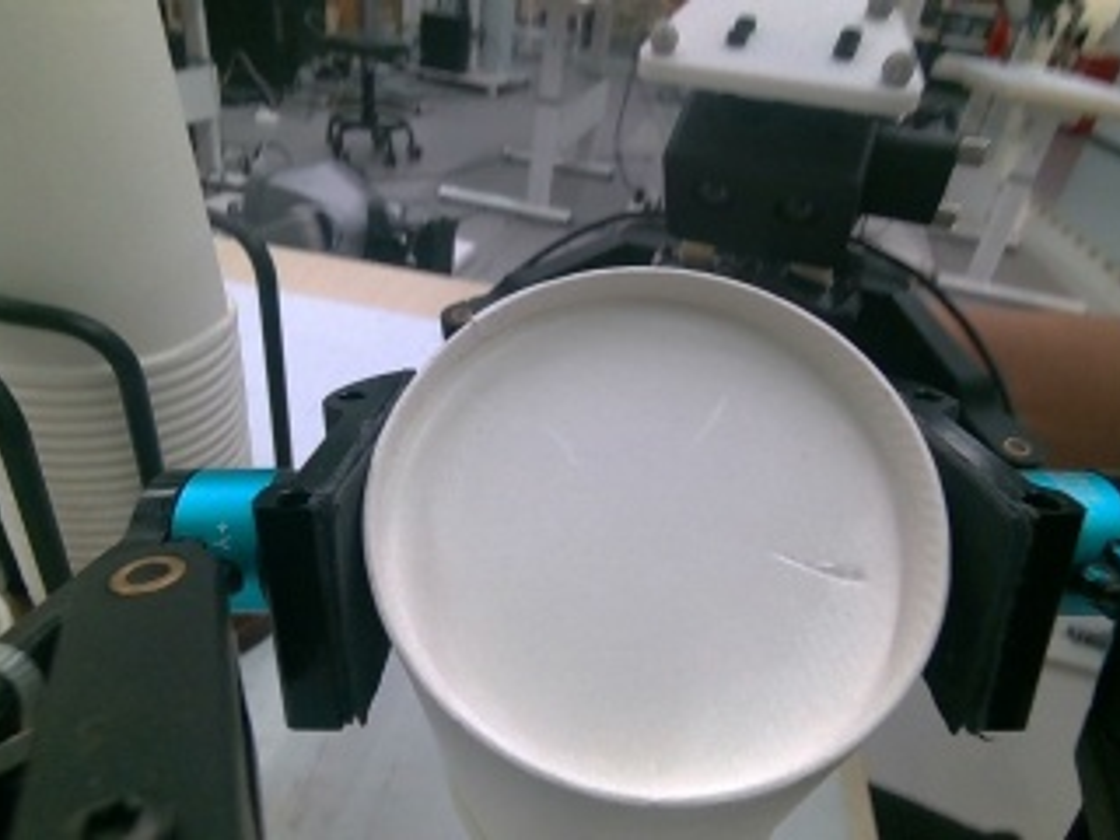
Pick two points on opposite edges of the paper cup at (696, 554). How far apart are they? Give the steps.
Actual size ≈ 5.8 cm
Edge pixels: (369, 554), (946, 554)
Size in the image = 946 - 369 = 577 px
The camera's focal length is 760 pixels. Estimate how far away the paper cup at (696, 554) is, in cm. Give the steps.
Depth = focal length × actual size / size in the image = 760 × 5.8 / 577 = 7.6 cm
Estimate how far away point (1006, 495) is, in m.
0.080
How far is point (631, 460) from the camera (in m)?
0.082
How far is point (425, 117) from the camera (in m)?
3.763
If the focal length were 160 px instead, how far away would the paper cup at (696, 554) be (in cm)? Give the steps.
Depth = focal length × actual size / size in the image = 160 × 5.8 / 577 = 1.6 cm
